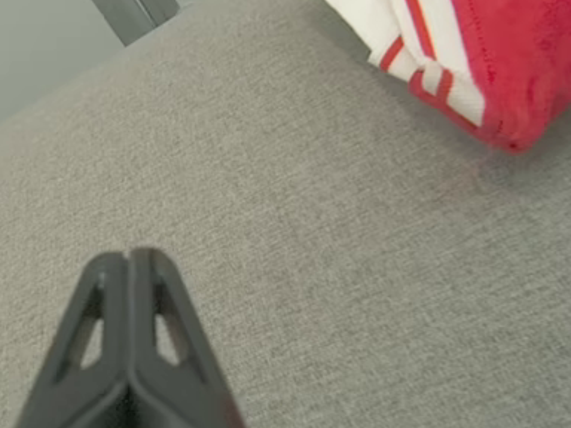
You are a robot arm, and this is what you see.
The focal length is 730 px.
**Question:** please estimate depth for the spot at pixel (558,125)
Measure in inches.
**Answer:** Close to 9.3 inches.

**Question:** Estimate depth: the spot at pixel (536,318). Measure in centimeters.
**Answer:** Roughly 19.9 centimeters.

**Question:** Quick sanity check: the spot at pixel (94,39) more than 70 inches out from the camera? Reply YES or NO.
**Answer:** NO

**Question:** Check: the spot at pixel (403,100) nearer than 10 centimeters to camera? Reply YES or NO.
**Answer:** NO

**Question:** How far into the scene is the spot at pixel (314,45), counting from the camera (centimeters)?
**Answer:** Approximately 31.8 centimeters.

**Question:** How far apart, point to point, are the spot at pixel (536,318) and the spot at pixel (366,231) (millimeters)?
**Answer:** I get 56 millimeters.

